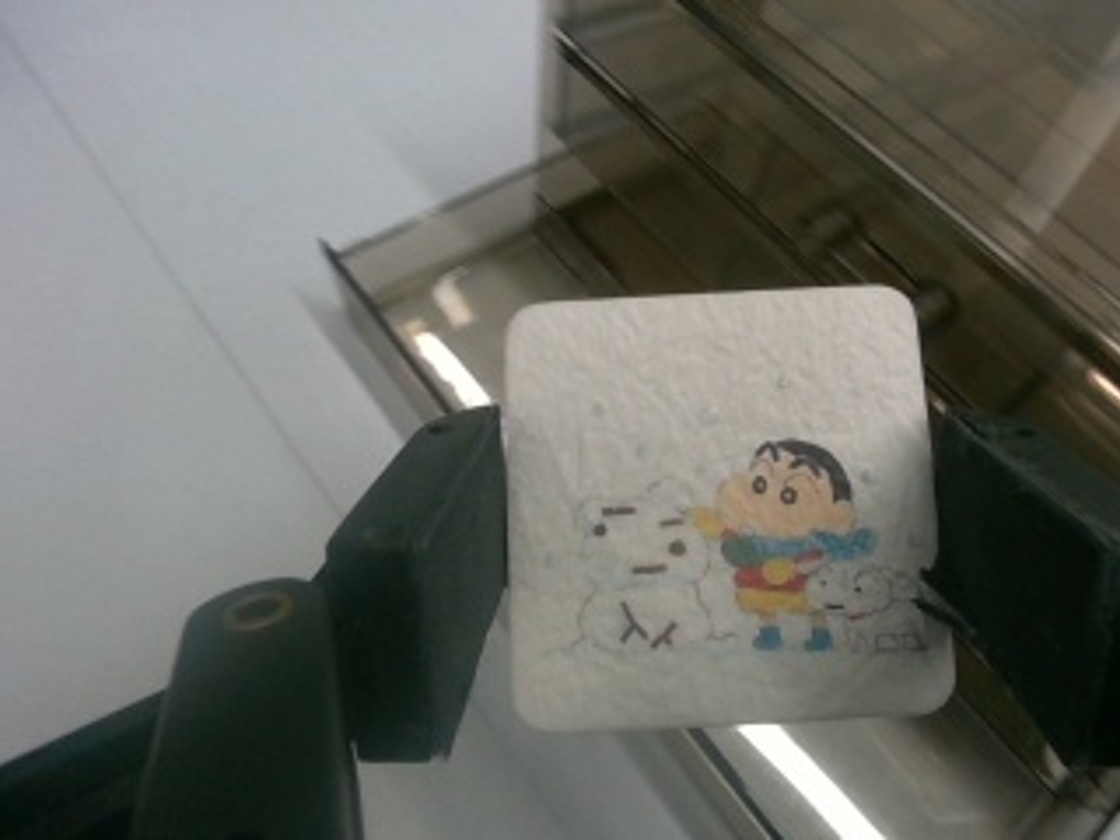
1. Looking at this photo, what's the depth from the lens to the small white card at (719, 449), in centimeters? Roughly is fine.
Looks like 9 centimeters.
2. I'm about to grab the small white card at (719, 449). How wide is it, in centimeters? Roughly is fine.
That'd be about 5 centimeters.
